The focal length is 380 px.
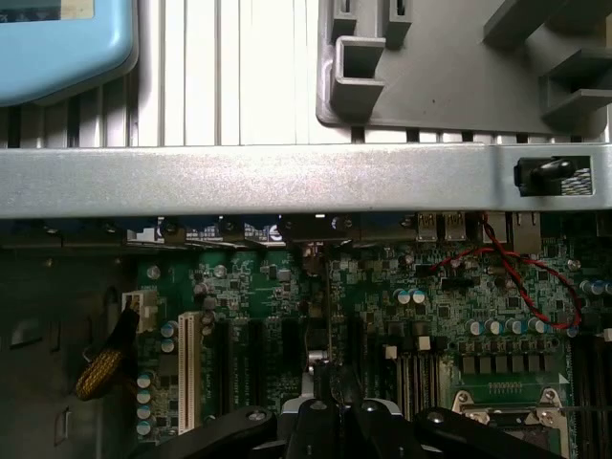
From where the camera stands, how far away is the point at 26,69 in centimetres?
22.0

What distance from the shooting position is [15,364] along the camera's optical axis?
14.3 centimetres

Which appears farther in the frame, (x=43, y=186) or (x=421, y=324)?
(x=421, y=324)

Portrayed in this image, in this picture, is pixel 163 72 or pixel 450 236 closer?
pixel 450 236

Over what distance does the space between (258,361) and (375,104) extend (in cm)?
18.9

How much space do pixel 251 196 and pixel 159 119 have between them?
0.206 meters

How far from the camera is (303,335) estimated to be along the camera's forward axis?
234 millimetres

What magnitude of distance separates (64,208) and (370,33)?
243 millimetres

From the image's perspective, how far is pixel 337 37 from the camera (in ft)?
0.837

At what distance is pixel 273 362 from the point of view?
23.4 centimetres

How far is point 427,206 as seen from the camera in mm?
90

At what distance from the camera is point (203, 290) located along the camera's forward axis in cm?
23.3

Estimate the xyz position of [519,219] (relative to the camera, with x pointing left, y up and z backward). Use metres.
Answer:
(-0.123, 0.008, -0.214)

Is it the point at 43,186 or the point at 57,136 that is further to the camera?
the point at 57,136

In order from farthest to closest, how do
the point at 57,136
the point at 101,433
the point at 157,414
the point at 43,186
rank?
1. the point at 57,136
2. the point at 157,414
3. the point at 101,433
4. the point at 43,186

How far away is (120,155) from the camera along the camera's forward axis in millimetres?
87

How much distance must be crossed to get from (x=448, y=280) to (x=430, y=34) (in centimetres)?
17.4

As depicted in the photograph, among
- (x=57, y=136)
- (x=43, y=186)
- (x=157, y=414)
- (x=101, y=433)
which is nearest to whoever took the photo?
(x=43, y=186)

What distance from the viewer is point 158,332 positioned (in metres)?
0.232

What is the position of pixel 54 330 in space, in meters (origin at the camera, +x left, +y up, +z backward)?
(0.112, -0.043, -0.167)

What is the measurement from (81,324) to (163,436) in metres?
0.091

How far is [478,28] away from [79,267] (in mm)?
299

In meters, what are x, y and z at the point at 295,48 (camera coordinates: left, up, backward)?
(0.007, 0.133, -0.268)
